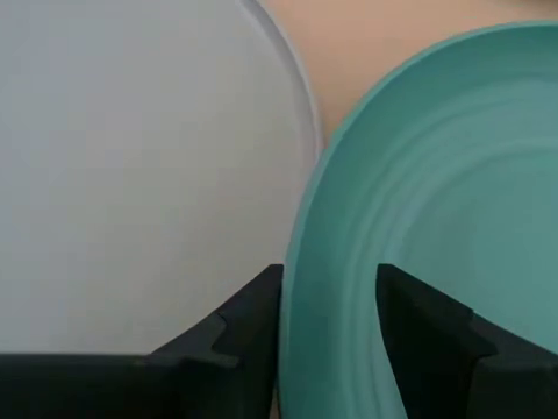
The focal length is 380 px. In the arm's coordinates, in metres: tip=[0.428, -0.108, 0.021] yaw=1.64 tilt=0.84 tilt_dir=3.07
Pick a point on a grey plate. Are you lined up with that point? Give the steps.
Grey plate: pixel (94, 175)
Going straight down, the gripper lands at: (322, 287)
Gap right in the picture ≈ -0.080 m
Gap up in the picture ≈ 0.041 m
Picture right, in the arm's axes = (cos(yaw), sin(yaw)) = (cos(1.64), sin(1.64)) = (-0.069, 0.998)
Picture up, in the arm's axes = (-sin(yaw), cos(yaw)) = (-0.998, -0.069)
Move = gap right × picture right + gap up × picture up = -0.080 × (-0.069, 0.998) + 0.041 × (-0.998, -0.069) = (-0.035, -0.083) m
Target = tip + move = (0.428, -0.108) + (-0.035, -0.083) = (0.393, -0.191) m
Distance to move = √((-0.035)² + (-0.083)²) = 0.090 m
Lined up (within 0.02 m)? 0.090 ≥ 0.02, so no
